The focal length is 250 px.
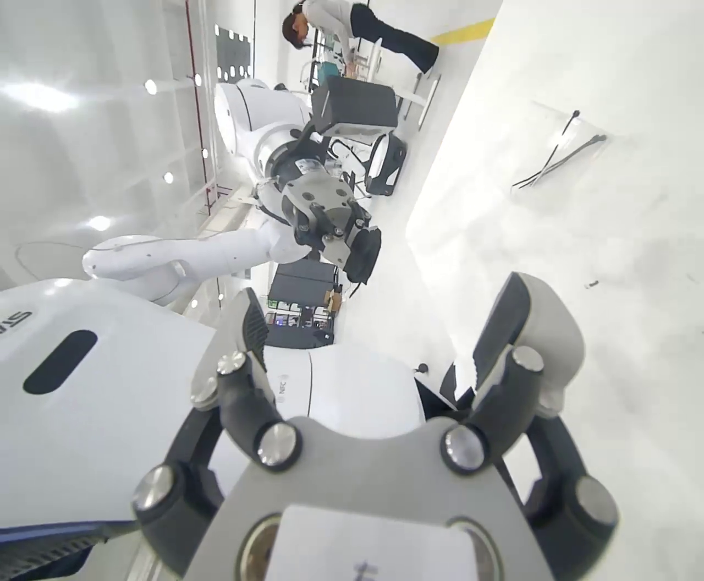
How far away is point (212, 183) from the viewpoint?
7350 millimetres

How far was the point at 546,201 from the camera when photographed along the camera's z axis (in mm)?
291

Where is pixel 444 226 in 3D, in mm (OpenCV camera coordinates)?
(146, -93, 502)

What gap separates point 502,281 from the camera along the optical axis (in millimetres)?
334

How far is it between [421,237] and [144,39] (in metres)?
8.468

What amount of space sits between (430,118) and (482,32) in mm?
691

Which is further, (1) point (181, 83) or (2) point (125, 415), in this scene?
(1) point (181, 83)

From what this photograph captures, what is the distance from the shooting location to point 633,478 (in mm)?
182

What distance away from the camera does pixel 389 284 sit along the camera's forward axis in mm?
2797

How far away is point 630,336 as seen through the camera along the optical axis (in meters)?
0.199

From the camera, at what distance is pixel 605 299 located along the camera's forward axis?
0.220 meters

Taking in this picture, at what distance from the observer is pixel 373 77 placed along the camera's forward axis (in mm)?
2330

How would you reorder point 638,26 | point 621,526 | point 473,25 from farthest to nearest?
1. point 473,25
2. point 638,26
3. point 621,526

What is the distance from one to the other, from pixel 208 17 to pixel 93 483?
352.05 inches

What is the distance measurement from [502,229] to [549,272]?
100 mm

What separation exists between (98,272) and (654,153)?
731 millimetres

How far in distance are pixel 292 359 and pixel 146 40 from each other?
8623mm

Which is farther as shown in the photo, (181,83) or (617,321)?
(181,83)

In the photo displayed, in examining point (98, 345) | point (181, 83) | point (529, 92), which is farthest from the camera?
point (181, 83)

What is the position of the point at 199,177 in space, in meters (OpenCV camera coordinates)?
(-5.115, -2.788, 7.212)

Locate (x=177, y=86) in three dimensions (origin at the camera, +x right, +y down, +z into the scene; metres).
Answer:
(-4.850, -4.611, 6.081)

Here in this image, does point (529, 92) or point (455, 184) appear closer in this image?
point (529, 92)

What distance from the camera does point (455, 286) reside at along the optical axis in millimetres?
429
